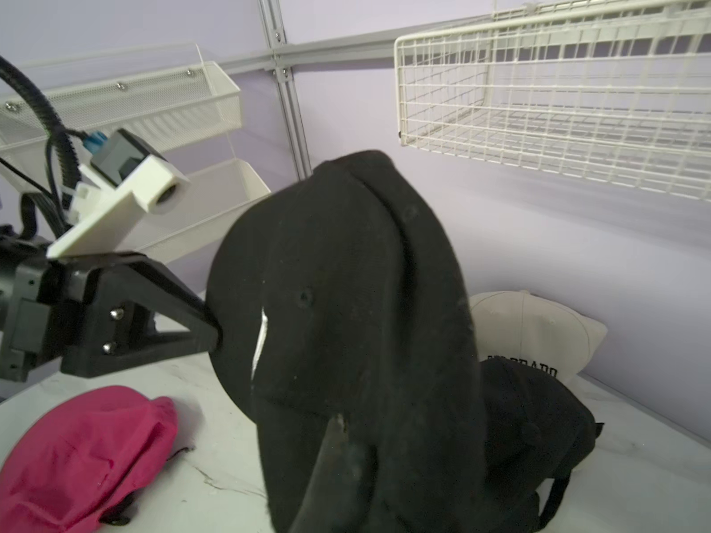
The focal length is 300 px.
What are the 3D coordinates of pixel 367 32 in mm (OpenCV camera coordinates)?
(18, -325, 438)

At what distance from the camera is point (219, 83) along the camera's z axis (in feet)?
1.71

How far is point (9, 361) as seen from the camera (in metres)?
0.16

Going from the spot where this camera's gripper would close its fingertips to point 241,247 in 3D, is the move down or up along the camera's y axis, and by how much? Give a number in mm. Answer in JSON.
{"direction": "up", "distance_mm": 60}

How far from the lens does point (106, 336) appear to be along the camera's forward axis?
17.8cm

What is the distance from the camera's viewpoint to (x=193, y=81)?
1.791 ft

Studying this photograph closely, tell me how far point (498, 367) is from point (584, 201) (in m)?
0.20

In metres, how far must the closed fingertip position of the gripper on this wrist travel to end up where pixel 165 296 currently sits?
0.16

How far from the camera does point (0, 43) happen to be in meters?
0.41

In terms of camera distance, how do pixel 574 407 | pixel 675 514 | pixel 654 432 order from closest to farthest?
1. pixel 574 407
2. pixel 675 514
3. pixel 654 432

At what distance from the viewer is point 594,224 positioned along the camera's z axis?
1.151 feet

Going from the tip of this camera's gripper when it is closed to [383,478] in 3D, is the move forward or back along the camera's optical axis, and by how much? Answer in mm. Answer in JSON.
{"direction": "back", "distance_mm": 28}

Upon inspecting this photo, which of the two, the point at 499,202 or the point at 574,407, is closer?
the point at 574,407

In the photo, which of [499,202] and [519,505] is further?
[499,202]

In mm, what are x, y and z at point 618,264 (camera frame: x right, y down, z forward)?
(303, -3, 350)

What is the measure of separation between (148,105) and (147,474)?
1.747 ft

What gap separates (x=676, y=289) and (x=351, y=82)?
0.53 metres

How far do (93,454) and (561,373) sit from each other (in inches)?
24.16

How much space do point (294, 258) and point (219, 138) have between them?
0.61 meters

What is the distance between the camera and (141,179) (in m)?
0.19

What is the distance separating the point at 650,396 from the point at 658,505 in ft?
0.41

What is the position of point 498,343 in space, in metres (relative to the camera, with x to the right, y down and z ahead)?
(0.188, 0.093, 0.400)

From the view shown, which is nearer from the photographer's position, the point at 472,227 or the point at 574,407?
the point at 574,407

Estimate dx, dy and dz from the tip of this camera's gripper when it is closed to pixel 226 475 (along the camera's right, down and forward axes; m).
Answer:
(-0.162, 0.197, 0.284)

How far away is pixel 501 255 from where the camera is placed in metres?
0.46

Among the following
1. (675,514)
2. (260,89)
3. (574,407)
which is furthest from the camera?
(260,89)

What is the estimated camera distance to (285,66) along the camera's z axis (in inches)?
24.85
